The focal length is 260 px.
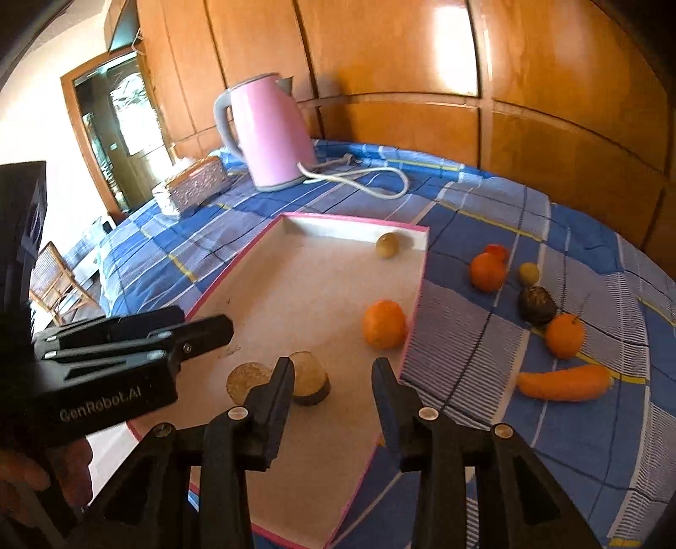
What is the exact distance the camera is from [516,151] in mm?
317

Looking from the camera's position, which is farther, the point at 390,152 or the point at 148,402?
the point at 390,152

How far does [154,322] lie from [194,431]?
0.113 metres

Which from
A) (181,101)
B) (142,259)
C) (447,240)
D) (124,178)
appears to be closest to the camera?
(447,240)

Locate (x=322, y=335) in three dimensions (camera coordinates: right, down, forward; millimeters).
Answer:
(-9, 34, 218)

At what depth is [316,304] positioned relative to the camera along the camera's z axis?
0.243 metres

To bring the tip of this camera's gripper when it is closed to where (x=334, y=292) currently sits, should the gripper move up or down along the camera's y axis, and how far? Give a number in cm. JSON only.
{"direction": "up", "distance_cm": 3.9}

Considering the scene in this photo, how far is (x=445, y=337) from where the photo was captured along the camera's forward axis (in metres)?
0.200

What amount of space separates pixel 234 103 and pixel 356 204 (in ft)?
1.053

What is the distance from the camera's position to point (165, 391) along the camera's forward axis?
2.87 inches

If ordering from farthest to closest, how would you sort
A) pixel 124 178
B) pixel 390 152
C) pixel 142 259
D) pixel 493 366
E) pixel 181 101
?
1. pixel 124 178
2. pixel 181 101
3. pixel 390 152
4. pixel 142 259
5. pixel 493 366

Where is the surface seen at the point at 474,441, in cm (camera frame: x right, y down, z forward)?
(4.4, 4.6, 6.3)

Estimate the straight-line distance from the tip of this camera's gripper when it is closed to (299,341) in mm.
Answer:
93

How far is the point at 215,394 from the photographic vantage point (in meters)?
0.188

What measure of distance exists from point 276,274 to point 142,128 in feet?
13.247

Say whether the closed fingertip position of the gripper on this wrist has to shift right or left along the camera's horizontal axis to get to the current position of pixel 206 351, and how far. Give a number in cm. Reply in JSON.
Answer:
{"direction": "left", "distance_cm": 6.8}

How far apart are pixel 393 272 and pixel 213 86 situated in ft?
3.105

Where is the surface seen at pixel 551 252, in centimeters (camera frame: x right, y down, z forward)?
(28.3, -5.4, 24.5)

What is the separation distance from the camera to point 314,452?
5.92 inches

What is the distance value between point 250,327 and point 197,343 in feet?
0.386

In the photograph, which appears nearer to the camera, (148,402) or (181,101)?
(148,402)

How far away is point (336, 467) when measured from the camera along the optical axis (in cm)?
14.1

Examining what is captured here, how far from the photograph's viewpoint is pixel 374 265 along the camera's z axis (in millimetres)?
270

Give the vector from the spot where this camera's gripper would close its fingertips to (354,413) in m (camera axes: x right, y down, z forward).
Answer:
(0.014, 0.046, 0.038)

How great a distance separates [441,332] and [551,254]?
0.212 metres

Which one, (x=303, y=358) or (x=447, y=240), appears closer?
(x=303, y=358)

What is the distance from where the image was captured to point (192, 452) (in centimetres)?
6.0
